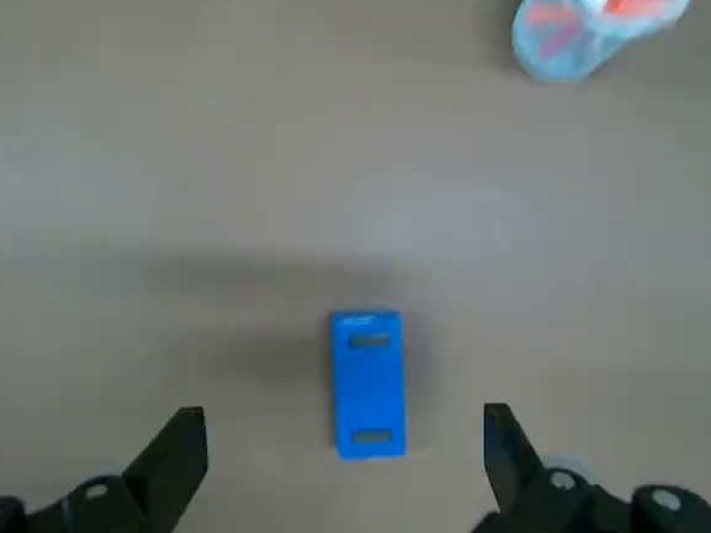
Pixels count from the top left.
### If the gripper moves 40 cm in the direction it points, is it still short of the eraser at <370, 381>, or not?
No.

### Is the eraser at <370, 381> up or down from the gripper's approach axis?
Down.

